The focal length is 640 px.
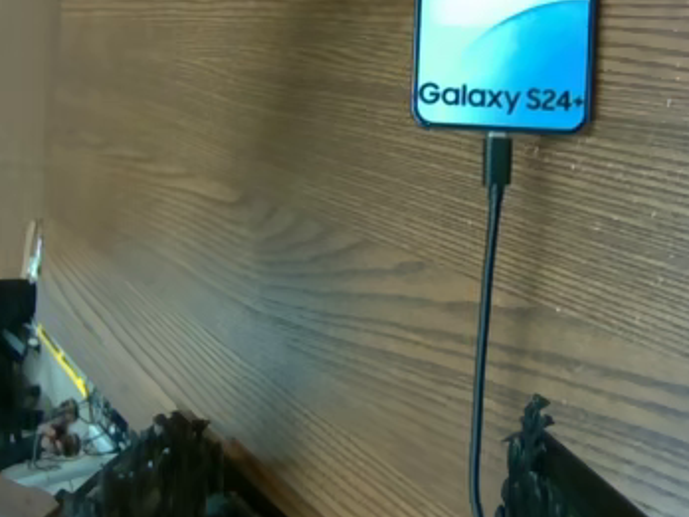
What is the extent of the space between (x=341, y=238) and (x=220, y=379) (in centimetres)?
18.3

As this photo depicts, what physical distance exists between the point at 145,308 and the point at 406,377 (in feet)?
1.108

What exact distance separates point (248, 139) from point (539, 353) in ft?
0.899

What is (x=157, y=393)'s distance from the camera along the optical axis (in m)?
0.601

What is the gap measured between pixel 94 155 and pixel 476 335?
1.758ft

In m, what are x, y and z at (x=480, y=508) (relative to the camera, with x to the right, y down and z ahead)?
(0.068, 0.125, 0.327)

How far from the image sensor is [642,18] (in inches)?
10.07

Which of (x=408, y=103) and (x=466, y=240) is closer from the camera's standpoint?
(x=466, y=240)

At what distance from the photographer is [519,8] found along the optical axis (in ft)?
0.883

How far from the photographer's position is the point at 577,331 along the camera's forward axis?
0.933 feet

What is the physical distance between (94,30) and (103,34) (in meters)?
0.029

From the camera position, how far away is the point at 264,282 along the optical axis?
46.6cm

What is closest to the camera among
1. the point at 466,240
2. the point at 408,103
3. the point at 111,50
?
the point at 466,240

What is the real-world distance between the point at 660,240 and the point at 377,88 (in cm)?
18.5

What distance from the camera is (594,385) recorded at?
27.9 centimetres

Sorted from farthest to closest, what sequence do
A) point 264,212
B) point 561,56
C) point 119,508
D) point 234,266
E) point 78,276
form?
point 78,276 → point 234,266 → point 264,212 → point 561,56 → point 119,508

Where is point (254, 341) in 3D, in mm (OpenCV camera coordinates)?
(-66, 61, 479)

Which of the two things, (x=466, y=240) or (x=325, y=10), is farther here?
(x=325, y=10)

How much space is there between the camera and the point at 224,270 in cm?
50.8

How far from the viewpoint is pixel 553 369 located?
0.967 ft

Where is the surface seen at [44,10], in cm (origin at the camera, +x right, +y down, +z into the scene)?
(-36.9, -30.5, 78.0)

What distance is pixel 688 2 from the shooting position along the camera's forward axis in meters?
0.242

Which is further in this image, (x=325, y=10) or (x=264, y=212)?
(x=264, y=212)
